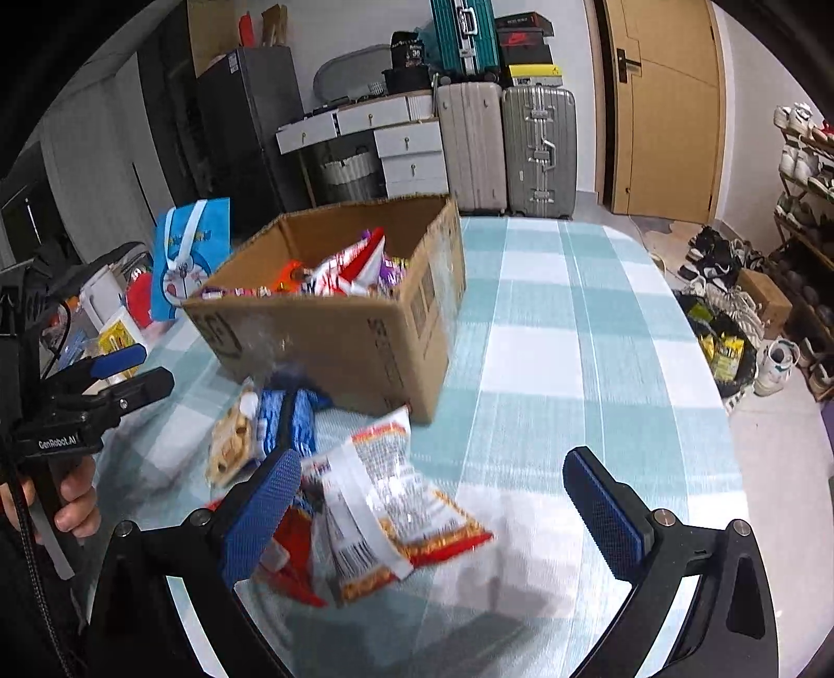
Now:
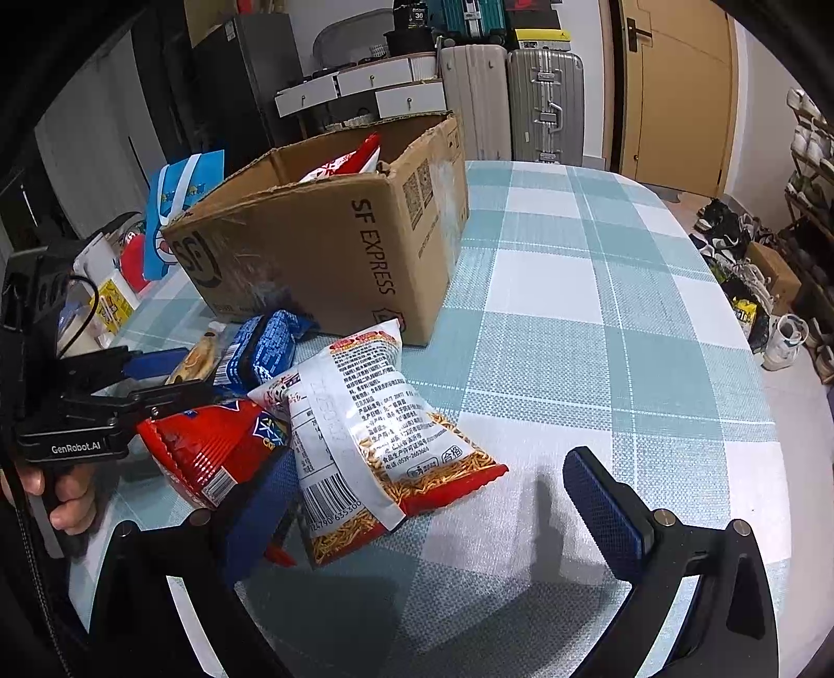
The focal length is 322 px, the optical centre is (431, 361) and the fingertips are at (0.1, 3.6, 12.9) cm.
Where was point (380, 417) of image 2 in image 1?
[394, 498]
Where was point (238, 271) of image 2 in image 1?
[259, 351]
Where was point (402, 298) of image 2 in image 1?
[409, 391]
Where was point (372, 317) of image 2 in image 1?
[383, 401]
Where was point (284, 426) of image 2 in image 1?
[314, 497]
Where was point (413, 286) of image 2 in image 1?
[419, 385]
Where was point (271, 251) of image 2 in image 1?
[292, 342]
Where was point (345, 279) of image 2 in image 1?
[360, 372]
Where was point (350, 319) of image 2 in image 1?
[362, 398]
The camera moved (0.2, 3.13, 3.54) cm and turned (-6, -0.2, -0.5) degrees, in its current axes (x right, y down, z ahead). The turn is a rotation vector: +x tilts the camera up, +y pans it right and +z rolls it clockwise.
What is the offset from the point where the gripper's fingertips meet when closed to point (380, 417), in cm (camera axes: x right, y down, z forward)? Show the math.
In image 1: (394, 498)
Lens distortion: too large to triangulate
Depth by eye ≈ 12.1 cm
Right of the camera = (x - centre x) × depth / focal length = (380 - 431) × 12.1 / 322 = -1.9 cm
Down from the camera = (y - centre y) × depth / focal length = (417 - 361) × 12.1 / 322 = 2.1 cm
From the fingertips = (right, down, depth) - fingertips = (-1.9, 2.1, 12.1) - (0.1, 3.6, 12.9) = (-2.0, -1.5, -0.8) cm
Would closing now pinch that exact spot? maybe
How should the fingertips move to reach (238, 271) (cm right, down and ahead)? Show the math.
In image 1: (259, 351)
Lens distortion: too large to triangulate
Depth by eye ≈ 19.3 cm
Right of the camera ≈ -13.9 cm
Down from the camera ≈ -6.4 cm
From the fingertips = (right, down, depth) - fingertips = (-13.9, -6.4, 19.3) - (0.1, 3.6, 12.9) = (-14.0, -10.0, 6.4) cm
Would closing now pinch that exact spot? no
